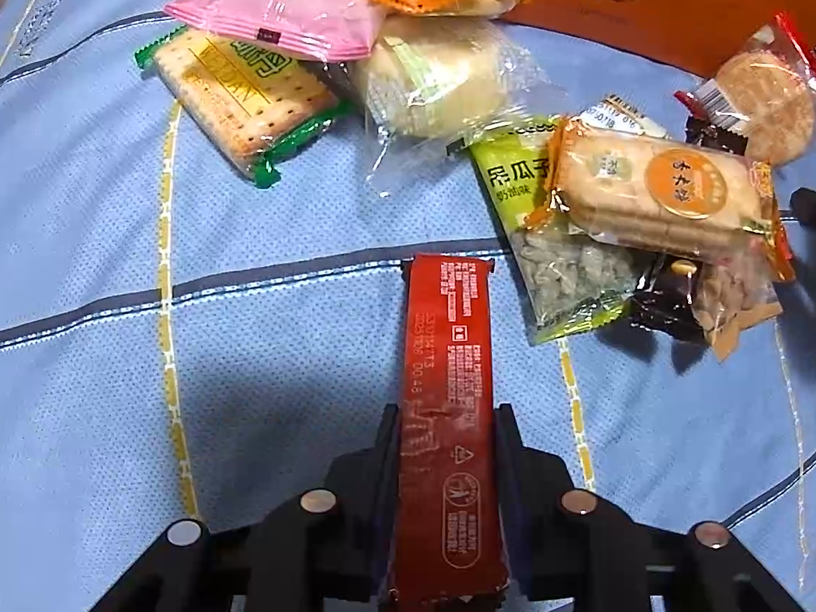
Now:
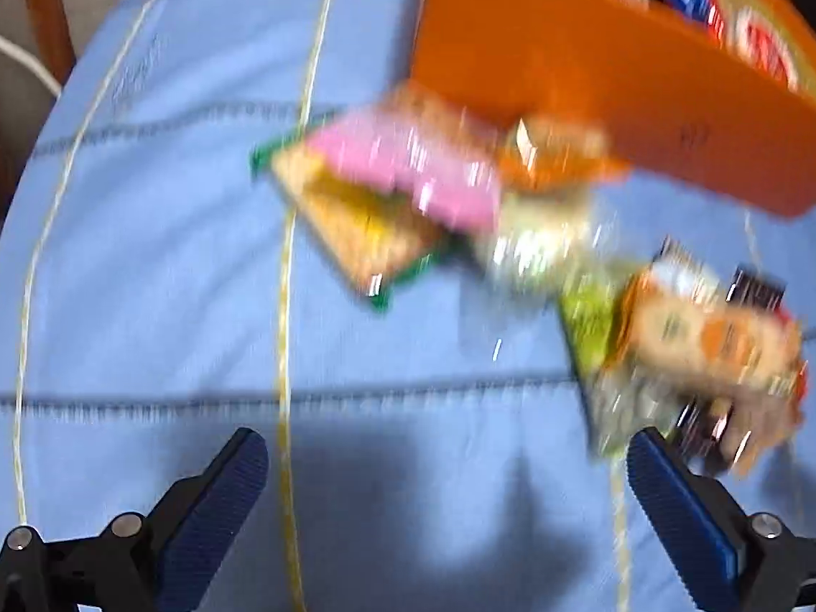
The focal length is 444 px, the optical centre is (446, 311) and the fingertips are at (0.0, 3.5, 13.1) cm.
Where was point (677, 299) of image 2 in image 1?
[614, 135]
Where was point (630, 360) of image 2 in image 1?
[565, 214]
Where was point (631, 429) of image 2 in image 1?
[576, 298]
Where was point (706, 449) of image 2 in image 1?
[674, 319]
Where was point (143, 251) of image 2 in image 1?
[40, 173]
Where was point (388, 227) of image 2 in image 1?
[269, 98]
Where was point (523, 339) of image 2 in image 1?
[434, 202]
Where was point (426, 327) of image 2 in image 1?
[318, 199]
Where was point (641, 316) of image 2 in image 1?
[570, 157]
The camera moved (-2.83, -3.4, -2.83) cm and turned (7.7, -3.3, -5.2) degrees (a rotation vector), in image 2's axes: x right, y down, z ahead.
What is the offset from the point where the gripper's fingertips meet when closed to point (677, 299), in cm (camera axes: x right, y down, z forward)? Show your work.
In image 1: (614, 135)
Lens distortion: too large to triangulate
Depth by eye ≈ 18.2 cm
Right of the camera ≈ 10.5 cm
Down from the camera ≈ -0.6 cm
Offset = (right, down, depth) − fingertips = (10.5, -0.6, 18.2) − (0.0, 3.5, 13.1) = (10.5, -4.1, 5.1) cm
Would the fingertips close on that exact spot? no
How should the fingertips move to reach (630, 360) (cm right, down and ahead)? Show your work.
In image 1: (565, 214)
Lens distortion: too large to triangulate
Depth by eye ≈ 18.9 cm
Right of the camera ≈ 8.4 cm
Down from the camera ≈ 2.2 cm
Offset = (right, down, depth) − fingertips = (8.4, 2.2, 18.9) − (0.0, 3.5, 13.1) = (8.4, -1.3, 5.8) cm
Would the fingertips close on that exact spot? no
